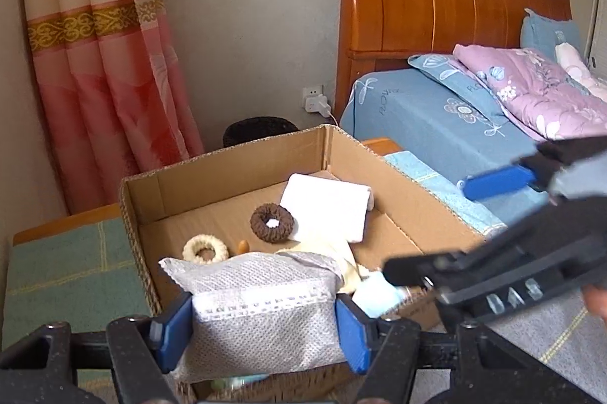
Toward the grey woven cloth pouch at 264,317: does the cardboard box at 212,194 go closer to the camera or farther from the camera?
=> Closer
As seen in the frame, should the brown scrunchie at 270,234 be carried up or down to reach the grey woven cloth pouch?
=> Down
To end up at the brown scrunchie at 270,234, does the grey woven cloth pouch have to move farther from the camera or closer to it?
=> Farther
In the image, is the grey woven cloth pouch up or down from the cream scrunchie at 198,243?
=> Down
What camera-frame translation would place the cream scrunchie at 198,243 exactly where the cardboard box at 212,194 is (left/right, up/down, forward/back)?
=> 0.004 m right / 0.049 m up / 0.066 m forward
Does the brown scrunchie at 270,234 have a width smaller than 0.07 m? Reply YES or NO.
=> YES
